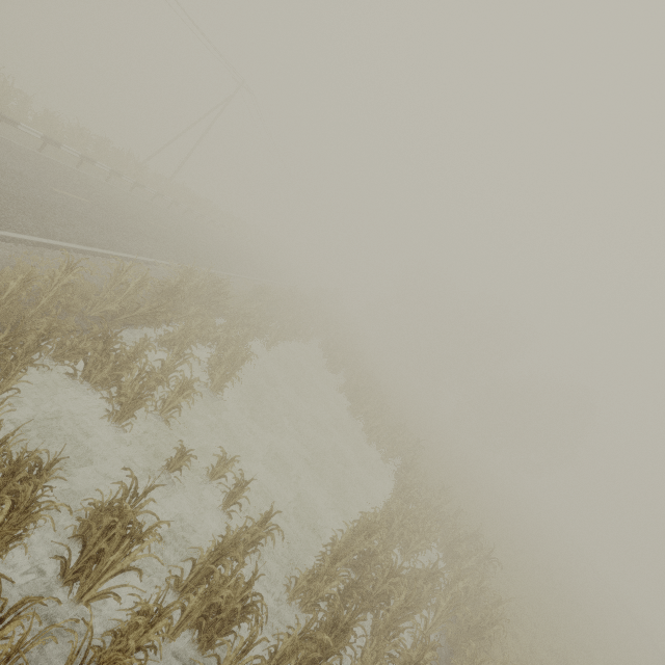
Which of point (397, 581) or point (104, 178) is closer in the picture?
point (397, 581)

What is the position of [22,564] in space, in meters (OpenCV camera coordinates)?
(-4.68, 3.50, 5.02)

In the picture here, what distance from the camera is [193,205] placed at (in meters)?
30.6

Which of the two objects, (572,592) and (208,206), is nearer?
(572,592)

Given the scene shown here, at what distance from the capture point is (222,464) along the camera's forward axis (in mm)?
8570

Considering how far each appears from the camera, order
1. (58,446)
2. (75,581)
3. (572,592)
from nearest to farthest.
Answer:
1. (75,581)
2. (58,446)
3. (572,592)

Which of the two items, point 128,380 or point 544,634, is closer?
point 128,380

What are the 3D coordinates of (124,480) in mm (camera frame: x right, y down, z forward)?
(-4633, 3293, 7395)

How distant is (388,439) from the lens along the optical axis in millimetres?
20797

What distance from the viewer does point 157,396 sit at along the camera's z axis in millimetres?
10383

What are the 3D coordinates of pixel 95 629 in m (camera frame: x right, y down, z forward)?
(-3.58, 4.47, 5.01)

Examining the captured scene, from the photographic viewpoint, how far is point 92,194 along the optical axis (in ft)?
53.1

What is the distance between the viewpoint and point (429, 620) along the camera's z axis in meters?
11.0

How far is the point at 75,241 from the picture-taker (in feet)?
38.9

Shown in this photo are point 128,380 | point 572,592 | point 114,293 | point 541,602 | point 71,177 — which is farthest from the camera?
point 572,592

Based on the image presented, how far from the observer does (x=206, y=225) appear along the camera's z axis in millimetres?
31219

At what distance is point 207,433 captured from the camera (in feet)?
35.3
